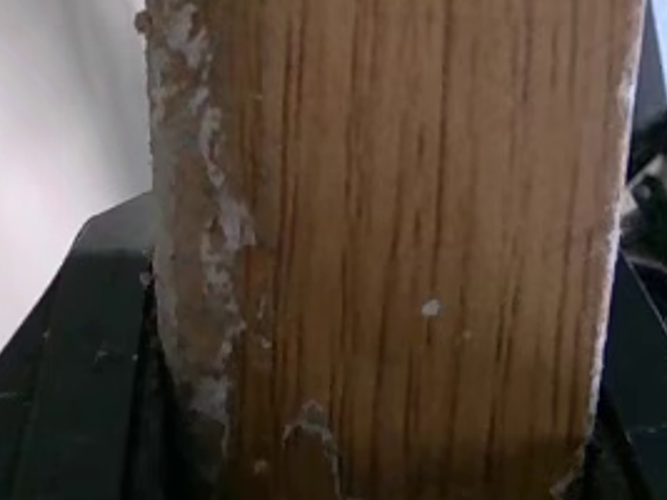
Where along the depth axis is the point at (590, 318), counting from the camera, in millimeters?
64 millimeters
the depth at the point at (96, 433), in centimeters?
6.3 centimeters
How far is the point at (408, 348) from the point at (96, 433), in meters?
0.021 meters
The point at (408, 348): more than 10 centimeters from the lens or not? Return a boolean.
False
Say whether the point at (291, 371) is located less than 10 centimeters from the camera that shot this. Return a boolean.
True
